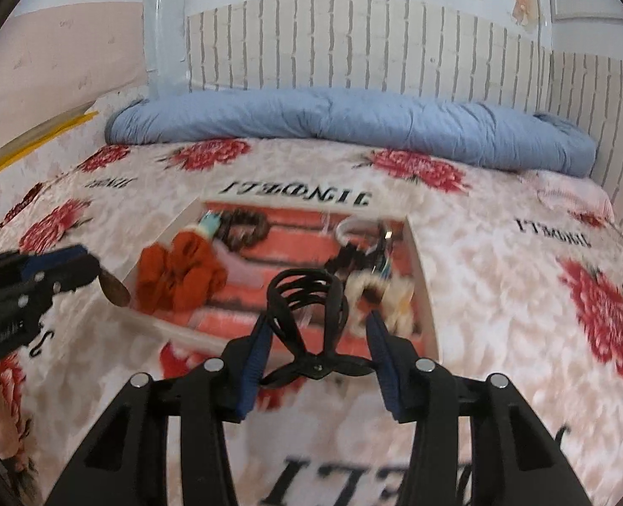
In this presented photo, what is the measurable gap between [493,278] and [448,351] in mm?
144

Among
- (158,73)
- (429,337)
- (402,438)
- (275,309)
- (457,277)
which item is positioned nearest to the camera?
(275,309)

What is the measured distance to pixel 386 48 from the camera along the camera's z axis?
80.6cm

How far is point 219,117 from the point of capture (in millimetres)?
729

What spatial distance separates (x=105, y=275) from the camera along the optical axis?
0.141 m

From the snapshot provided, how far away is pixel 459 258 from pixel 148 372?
0.392 meters

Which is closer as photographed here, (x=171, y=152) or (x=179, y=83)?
(x=171, y=152)

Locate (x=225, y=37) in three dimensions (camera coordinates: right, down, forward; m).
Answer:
(-0.415, -1.012, 0.860)

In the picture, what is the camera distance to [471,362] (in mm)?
199

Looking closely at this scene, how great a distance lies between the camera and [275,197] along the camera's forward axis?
1.461ft

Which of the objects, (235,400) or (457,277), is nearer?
(235,400)

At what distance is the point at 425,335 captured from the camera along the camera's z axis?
22.3 cm

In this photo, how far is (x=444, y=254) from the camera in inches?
12.65

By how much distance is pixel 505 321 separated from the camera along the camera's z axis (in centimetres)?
23.0

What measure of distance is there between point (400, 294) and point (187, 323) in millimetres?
214

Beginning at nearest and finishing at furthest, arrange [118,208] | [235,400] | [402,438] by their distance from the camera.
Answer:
[235,400]
[402,438]
[118,208]

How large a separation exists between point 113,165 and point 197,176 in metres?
0.493

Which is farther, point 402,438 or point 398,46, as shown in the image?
point 398,46

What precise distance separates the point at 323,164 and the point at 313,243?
0.294 metres

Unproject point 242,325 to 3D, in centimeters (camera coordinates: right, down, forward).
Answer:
(-6.8, 7.1, 24.3)

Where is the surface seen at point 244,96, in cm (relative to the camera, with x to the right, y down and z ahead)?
(-23.3, -53.5, 75.5)

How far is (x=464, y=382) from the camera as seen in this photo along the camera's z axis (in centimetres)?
6.9

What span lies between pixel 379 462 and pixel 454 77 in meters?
1.268
